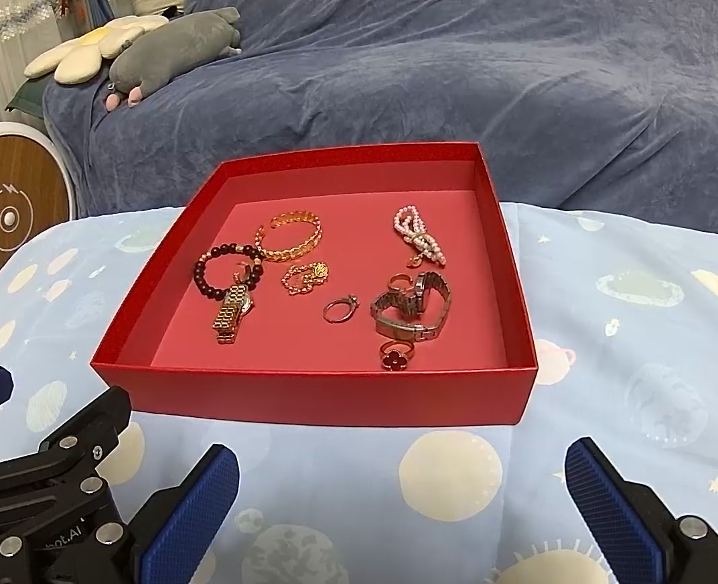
### Q: distance between the spot at 558,59 and the spot at 303,288, in mm?
813 mm

### By how much does the camera's distance to the spot at 632,169 exceed its distance to the spot at 303,288, in mm?
344 mm

### Could you check which is nearer to the camera, the spot at 563,41 or the spot at 119,470?
the spot at 119,470

### Less than 2000 mm between the lens and the spot at 558,59? (Y/N)
Y

### Is the spot at 221,147 less than 1800 mm from the camera? (Y/N)
Y

### Estimate the distance from the camera to the spot at 283,25. Use mm.
1087 mm

